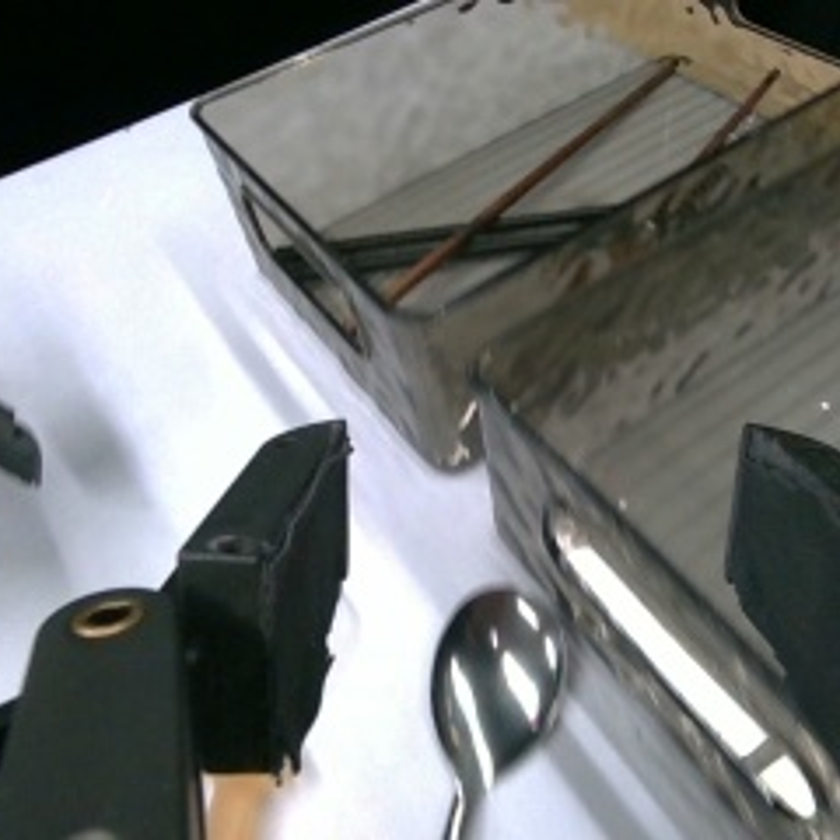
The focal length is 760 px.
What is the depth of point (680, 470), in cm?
25.1
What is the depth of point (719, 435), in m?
0.258
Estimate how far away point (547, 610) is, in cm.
22.0
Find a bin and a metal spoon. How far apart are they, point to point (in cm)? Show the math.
Bin: at (425, 211), depth ≈ 34.9 cm
Metal spoon: at (495, 691), depth ≈ 20.2 cm
Offset in the image plane ≈ 17.0 cm
Depth offset = 34.9 - 20.2 = 14.7 cm
Straight-line distance = √(offset in the image plane² + depth offset²) = √(17.0² + 14.7²) = 22.5 cm
